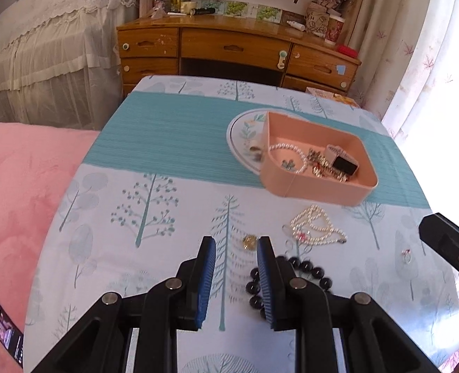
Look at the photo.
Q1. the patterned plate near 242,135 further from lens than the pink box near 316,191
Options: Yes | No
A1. Yes

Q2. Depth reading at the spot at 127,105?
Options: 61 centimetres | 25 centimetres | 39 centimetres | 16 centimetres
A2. 39 centimetres

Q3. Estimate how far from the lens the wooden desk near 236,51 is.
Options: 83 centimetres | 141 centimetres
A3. 83 centimetres

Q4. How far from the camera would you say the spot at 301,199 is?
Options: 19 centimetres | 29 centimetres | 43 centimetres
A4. 29 centimetres

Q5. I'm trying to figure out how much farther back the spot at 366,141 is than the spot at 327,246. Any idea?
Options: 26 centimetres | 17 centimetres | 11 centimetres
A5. 17 centimetres

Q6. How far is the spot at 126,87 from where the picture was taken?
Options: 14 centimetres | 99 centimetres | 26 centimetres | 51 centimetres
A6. 99 centimetres

